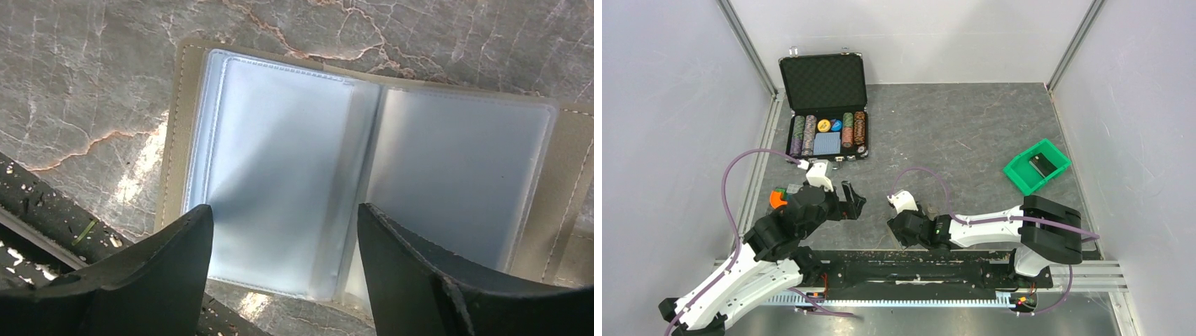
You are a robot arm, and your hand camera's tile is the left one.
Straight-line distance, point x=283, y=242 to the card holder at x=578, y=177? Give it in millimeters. 131 millimeters
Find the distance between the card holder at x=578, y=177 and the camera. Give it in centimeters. 16.0 centimeters
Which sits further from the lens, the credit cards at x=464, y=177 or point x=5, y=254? point x=5, y=254
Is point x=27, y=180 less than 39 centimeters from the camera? yes
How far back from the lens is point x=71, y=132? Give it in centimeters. 15.5 centimeters
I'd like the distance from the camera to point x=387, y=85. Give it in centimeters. 14.3 centimeters
